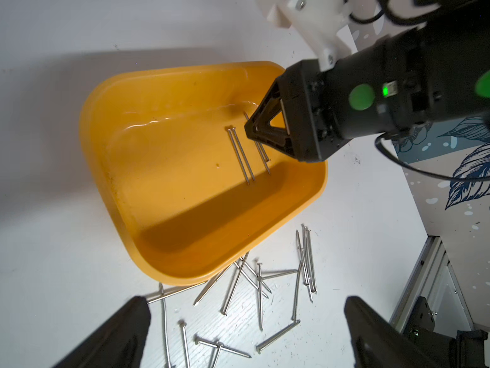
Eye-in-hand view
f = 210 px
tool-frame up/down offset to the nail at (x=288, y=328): down: 7.7 inches
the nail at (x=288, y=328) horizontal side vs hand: right
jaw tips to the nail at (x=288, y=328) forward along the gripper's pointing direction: 4.2 inches
